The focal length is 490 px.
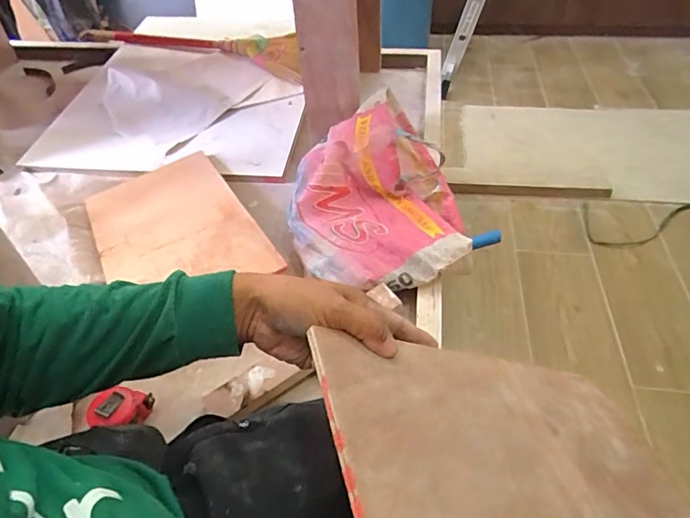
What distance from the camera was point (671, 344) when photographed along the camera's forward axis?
1.111 meters

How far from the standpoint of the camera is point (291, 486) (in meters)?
0.433

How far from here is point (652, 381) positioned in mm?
1084

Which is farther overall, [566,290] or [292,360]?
[566,290]

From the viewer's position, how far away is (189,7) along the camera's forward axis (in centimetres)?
238.5

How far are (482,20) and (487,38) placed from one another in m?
0.114

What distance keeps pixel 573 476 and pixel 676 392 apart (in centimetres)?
78.7

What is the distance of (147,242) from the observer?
841mm

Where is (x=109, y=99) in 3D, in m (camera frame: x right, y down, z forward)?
(-0.571, -0.387, 1.192)

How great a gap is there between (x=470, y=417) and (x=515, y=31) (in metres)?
2.622

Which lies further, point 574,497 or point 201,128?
point 201,128

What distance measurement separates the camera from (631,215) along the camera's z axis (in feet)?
4.859

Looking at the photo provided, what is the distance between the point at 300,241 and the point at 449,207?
24.9 cm

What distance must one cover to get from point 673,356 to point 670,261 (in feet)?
1.137

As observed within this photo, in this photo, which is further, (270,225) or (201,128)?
(201,128)

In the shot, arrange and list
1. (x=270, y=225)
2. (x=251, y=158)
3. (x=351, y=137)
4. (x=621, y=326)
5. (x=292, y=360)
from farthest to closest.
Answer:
(x=621, y=326), (x=251, y=158), (x=270, y=225), (x=351, y=137), (x=292, y=360)

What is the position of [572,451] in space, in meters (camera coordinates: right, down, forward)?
(0.223, 0.188, 0.483)

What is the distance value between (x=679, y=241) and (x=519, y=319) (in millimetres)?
631

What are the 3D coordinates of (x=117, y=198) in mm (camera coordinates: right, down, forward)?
(-447, -118, 967)

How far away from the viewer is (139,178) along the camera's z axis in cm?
101.2

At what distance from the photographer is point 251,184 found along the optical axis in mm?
1010

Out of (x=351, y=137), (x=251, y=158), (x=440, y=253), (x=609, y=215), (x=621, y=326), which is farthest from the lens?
(x=609, y=215)

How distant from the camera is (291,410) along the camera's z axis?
0.505 metres
